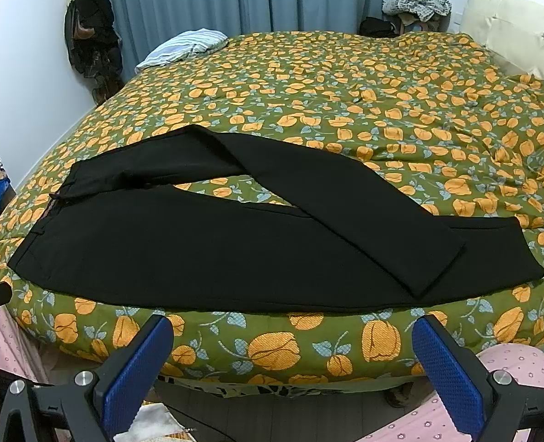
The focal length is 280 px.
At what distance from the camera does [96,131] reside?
1.966 feet

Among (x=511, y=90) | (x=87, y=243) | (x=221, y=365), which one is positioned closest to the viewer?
(x=221, y=365)

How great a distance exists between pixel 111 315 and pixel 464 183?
1.736ft

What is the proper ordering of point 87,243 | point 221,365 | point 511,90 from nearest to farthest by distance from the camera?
point 221,365 < point 87,243 < point 511,90

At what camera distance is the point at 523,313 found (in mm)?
246

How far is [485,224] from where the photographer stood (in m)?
0.326

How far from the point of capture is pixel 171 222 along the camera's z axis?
0.354 meters

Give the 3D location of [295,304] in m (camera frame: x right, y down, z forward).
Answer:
(0.022, 0.082, 0.270)

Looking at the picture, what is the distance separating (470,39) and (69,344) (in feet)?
5.262

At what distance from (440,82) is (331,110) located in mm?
441

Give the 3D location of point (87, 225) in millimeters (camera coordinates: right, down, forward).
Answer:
(-275, 3, 358)

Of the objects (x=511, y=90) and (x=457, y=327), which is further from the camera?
(x=511, y=90)

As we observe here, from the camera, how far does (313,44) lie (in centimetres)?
105.1

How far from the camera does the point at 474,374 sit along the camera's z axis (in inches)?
2.39

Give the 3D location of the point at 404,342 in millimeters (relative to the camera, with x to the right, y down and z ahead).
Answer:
(134, 123, 248)

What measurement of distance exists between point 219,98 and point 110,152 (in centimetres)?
29.8

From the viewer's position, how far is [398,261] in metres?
0.287

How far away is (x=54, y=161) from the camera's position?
0.538 metres

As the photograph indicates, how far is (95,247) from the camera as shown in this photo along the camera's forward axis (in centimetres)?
32.9

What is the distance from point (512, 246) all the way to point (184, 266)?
447mm

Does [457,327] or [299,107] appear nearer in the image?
[457,327]

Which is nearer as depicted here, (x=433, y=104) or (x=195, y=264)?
(x=195, y=264)

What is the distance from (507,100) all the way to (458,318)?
22.25 inches
